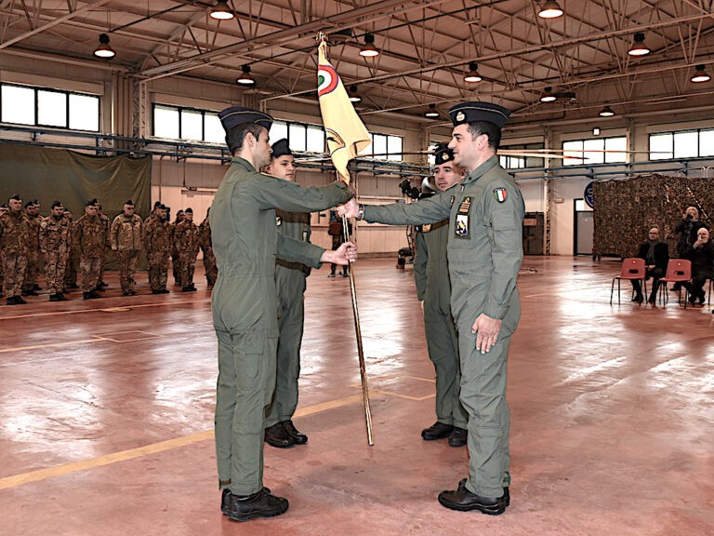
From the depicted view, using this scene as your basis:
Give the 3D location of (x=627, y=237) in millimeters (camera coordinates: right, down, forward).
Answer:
(10076, -1127, 26297)

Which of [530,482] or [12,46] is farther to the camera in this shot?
[12,46]

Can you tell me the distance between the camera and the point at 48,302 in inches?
504

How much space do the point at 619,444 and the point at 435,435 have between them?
1.16 metres

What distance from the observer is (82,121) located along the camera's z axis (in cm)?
2031

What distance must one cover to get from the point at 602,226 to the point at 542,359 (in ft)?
69.6

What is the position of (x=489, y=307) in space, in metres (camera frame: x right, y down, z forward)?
(0.63, 0.19, 3.35)

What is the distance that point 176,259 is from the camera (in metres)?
15.4

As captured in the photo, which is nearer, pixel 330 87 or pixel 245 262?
pixel 245 262

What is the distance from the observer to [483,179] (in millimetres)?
3561

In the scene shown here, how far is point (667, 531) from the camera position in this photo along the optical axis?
314 cm

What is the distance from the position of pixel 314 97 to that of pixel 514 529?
2478 centimetres

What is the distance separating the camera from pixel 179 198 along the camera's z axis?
22.7m

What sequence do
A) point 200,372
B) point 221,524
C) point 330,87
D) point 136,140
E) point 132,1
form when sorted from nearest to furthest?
point 221,524
point 330,87
point 200,372
point 132,1
point 136,140

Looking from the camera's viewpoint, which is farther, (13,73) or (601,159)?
(601,159)

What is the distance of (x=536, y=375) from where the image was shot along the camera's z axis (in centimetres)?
655

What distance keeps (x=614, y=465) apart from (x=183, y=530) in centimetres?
243

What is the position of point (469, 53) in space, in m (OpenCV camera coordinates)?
(3.73, -7.13, 23.45)

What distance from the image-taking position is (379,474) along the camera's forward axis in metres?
3.91

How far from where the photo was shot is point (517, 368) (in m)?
6.88

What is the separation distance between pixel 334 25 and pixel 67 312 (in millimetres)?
7725

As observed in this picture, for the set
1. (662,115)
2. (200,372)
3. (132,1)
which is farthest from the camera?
(662,115)

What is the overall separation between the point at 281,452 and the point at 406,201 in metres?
24.5
